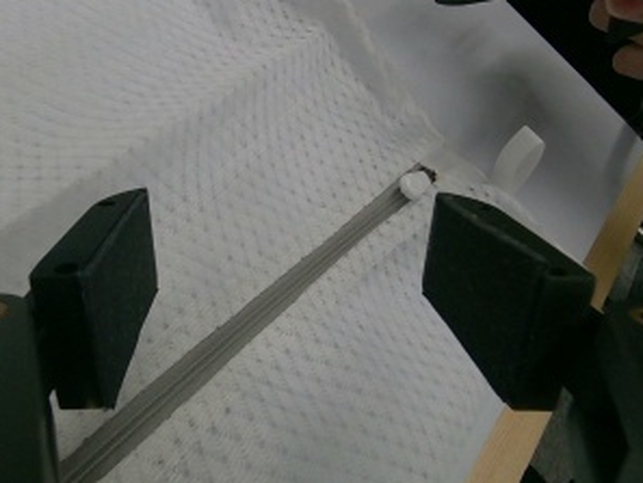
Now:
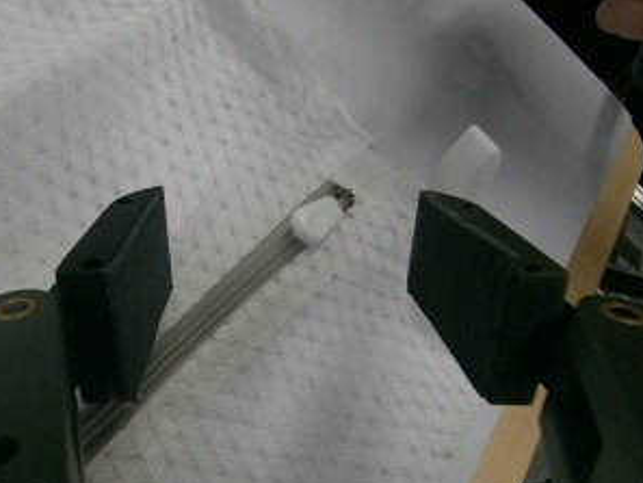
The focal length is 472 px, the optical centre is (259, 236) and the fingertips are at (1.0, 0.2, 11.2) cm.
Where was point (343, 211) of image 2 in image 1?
[431, 181]
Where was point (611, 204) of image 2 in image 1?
[626, 214]
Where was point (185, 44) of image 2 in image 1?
[322, 66]
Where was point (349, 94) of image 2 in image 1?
[429, 108]
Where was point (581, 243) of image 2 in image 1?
[598, 241]
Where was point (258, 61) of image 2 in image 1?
[369, 80]
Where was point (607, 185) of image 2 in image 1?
[622, 197]
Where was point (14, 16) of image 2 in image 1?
[212, 41]
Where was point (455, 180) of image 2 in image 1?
[509, 169]
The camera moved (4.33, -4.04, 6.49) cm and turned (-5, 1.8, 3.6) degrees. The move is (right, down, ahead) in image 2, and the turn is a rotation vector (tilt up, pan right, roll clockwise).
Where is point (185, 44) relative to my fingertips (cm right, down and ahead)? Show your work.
Match in image 1: (322, 66)
Lens distortion: small
With the camera's turn undone = (322, 66) rotated by (5, -1.8, -3.6) degrees = (297, 15)
Parallax in x = 297 - 185 = 112 px
Pixels from centre = 297 - 259 = 38 px
Depth = (focal length · move right - pixels from centre · move ahead) / parallax = (472 · 4.33 - 38 · 6.49) / 112 = (2043.76 - 246.62) / 112 = 1797.14 / 112 = 16.0 cm
Right of the camera = (x - centre x) · depth / focal length = (185 - 259) · 16.0 / 472 = -2.5 cm
Down from the camera = (y - centre y) · depth / focal length = (44 - 236) · 16.0 / 472 = -6.5 cm
From the fingertips = (right, down, depth) - fingertips = (-2.5, -6.5, 16.0) - (1.0, 0.2, 11.2) = (-3.5, -6.7, 4.8) cm
Is that point where the fingertips would close? no
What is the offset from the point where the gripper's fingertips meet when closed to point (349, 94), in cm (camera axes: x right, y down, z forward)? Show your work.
Match in image 1: (429, 108)
Lens distortion: small
With the camera's turn undone = (429, 108) rotated by (5, -1.8, -3.6) degrees = (407, 54)
Parallax in x = 407 - 349 = 58 px
Pixels from centre = 407 - 259 = 148 px
Depth = (focal length · move right - pixels from centre · move ahead) / parallax = (472 · 4.33 - 148 · 6.49) / 58 = (2043.76 - 960.52) / 58 = 1083.24 / 58 = 18.7 cm
Right of the camera = (x - centre x) · depth / focal length = (349 - 259) · 18.7 / 472 = 3.6 cm
Down from the camera = (y - centre y) · depth / focal length = (94 - 236) · 18.7 / 472 = -5.6 cm
From the fingertips = (right, down, depth) - fingertips = (3.6, -5.6, 18.7) - (1.0, 0.2, 11.2) = (2.6, -5.8, 7.5) cm
Is that point where the fingertips would close? no
